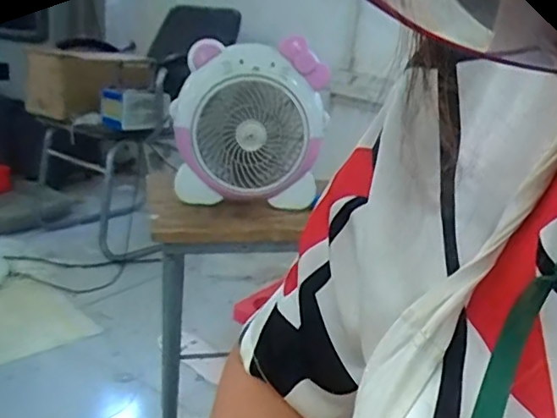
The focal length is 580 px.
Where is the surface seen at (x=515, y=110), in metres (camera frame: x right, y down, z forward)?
(0.094, -0.039, 0.229)

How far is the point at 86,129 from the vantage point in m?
2.014

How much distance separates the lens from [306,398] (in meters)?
0.355

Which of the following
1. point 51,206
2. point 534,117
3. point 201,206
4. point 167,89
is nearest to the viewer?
point 534,117

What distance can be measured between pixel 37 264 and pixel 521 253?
1946 millimetres

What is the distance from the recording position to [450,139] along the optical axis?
0.841 ft

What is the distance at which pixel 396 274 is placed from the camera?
263 millimetres

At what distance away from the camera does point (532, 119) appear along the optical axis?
22.2 centimetres

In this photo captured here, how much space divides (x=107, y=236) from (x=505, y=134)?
193.7cm

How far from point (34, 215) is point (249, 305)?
4.054 feet

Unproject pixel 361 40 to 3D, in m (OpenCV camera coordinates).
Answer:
(0.330, -0.669, 2.293)

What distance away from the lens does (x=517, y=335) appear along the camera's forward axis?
198mm

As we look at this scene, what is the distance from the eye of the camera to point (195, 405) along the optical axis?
4.402 ft

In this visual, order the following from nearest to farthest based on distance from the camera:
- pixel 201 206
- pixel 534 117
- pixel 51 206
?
pixel 534 117, pixel 201 206, pixel 51 206

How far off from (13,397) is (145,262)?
26.52 inches

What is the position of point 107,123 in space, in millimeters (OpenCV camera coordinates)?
(-597, -296, 2014)

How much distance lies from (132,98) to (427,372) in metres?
1.699

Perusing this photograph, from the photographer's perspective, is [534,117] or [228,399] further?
[228,399]

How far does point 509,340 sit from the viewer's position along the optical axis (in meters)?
0.199

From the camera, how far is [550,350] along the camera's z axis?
0.205 m

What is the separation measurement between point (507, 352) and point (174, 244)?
72.2 cm

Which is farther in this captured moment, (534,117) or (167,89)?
(167,89)
